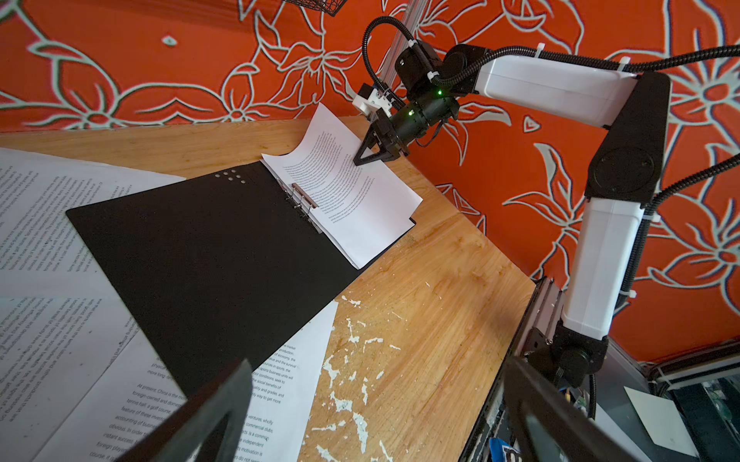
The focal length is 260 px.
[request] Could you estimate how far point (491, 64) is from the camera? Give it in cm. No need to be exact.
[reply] 37 cm
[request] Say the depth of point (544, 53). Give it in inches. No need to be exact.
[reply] 14 in
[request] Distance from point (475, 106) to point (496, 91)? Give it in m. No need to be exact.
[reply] 0.37 m
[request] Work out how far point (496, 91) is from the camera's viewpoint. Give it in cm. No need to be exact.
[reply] 38 cm
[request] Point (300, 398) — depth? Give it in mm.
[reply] 313 mm
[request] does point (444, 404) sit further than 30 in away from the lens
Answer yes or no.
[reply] no
